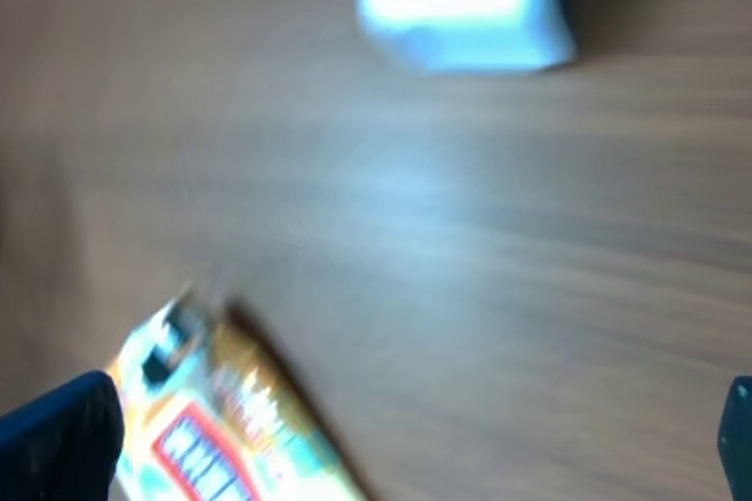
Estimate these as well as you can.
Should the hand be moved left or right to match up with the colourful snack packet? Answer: Should be left.
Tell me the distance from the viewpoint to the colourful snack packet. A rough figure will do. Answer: I'd say 14 inches.
